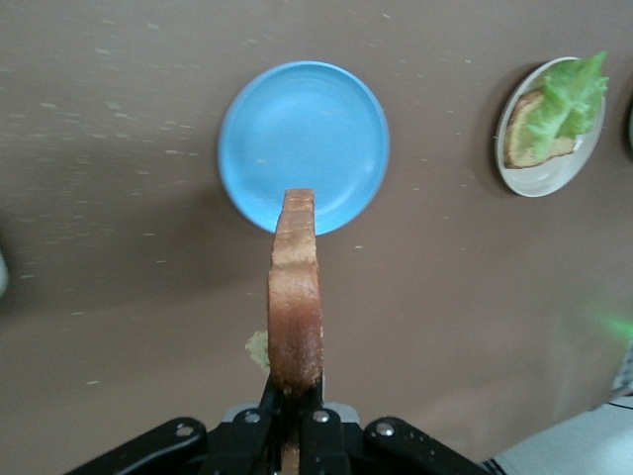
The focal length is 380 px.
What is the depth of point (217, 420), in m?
0.57
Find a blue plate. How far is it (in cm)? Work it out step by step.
Position in the image: (302, 147)
Endpoints: (218, 148), (389, 148)
Size in the image = 389 - 218 = 171 px
True size ~ 20.4 cm
Depth = focal length * true size / size in the image = 380 * 20.4 / 171 = 45.3 cm
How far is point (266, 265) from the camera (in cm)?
50.0
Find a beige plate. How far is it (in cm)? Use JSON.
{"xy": [541, 180], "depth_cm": 60.4}
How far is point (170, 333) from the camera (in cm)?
48.8
